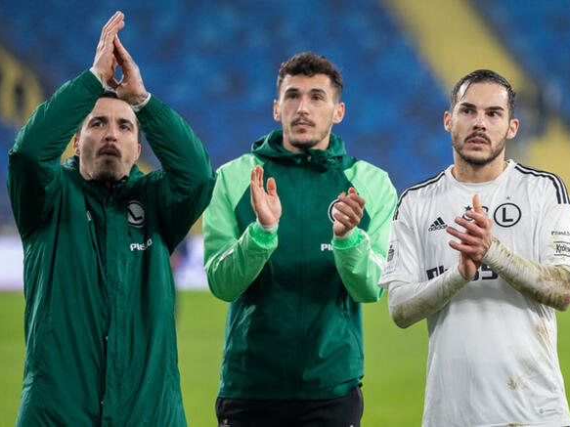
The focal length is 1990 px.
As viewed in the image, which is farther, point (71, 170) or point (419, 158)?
point (419, 158)

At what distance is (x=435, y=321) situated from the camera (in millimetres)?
7060

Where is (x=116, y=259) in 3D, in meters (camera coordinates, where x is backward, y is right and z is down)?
(-6.89, -0.58, 0.16)

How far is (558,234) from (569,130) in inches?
2062

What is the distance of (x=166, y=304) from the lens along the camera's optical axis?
22.9 ft

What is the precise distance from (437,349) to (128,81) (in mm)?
1429

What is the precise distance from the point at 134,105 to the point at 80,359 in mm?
927

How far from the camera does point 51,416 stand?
6543 millimetres

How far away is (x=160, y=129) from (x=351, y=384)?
5.80 feet

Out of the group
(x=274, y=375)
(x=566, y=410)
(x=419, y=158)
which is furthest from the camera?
(x=419, y=158)

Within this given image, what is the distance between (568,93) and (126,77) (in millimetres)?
53821

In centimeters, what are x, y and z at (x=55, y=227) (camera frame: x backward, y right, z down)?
(-692, -80, 5)

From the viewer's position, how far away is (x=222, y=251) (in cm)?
820

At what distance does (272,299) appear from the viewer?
8.14 metres

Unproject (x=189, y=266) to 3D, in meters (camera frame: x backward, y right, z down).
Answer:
(-39.15, -1.88, 1.04)

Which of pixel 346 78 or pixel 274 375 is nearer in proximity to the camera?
pixel 274 375

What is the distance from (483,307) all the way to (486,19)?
183 feet

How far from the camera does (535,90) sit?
59747mm

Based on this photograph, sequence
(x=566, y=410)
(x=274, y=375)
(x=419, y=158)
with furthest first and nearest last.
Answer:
(x=419, y=158) > (x=274, y=375) > (x=566, y=410)

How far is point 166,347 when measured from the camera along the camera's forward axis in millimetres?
6890

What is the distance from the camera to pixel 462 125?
7.05 metres

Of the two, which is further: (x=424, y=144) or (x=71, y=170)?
(x=424, y=144)

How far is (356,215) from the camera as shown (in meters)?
7.44
